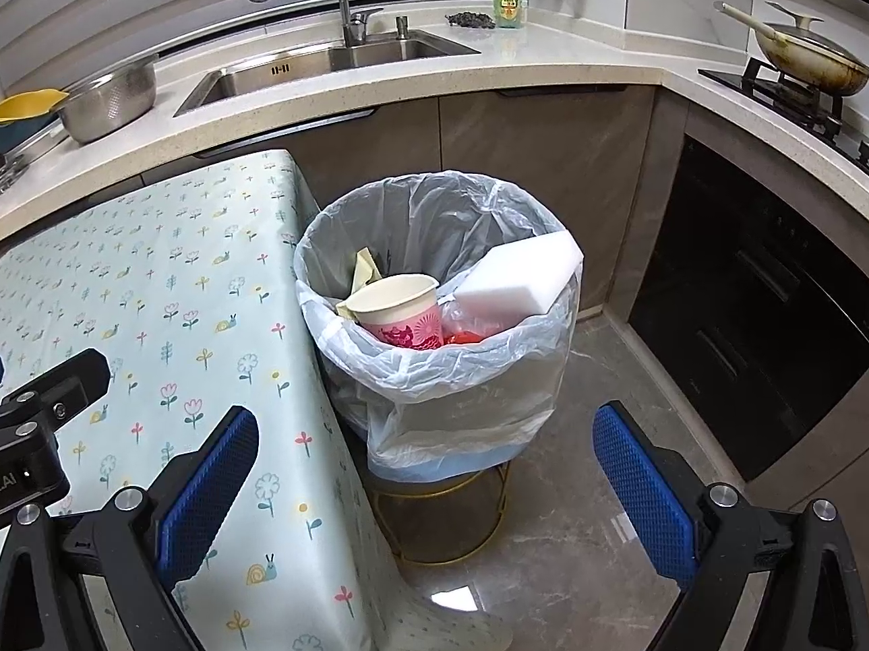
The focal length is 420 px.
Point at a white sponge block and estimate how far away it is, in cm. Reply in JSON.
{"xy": [516, 283], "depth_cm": 31.6}
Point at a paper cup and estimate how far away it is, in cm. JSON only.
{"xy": [396, 311], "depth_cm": 33.8}
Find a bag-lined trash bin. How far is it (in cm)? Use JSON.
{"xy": [437, 414], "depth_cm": 31.8}
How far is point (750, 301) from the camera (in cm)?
66.9
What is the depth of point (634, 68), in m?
0.67
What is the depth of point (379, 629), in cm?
19.0
